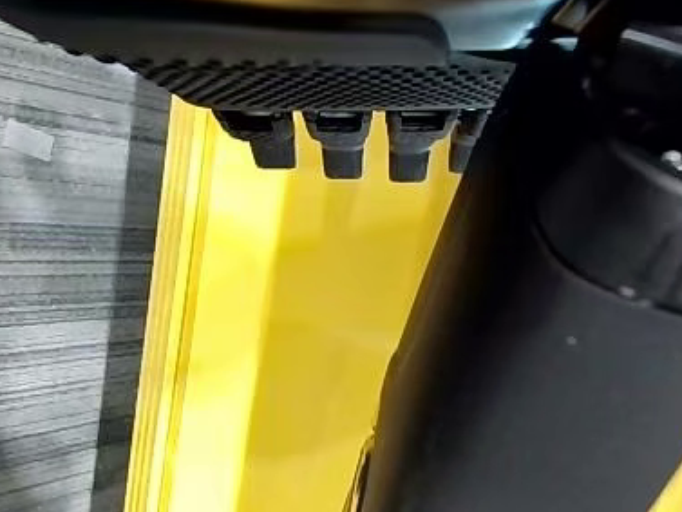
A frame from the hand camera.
Quick one: depth of pixel (480, 371)? A rough figure will do.
Answer:
9 centimetres.
From the camera's point of view, which is nearer: pixel (56, 156) or pixel (478, 375)?
Answer:
Pixel (478, 375).
Work out how far pixel (297, 243) is from the camera's viewpoint. A rough figure will do.
Answer:
56 centimetres.
What's the depth of pixel (643, 476) in this frame? A rough figure will do.
Answer:
9 centimetres.
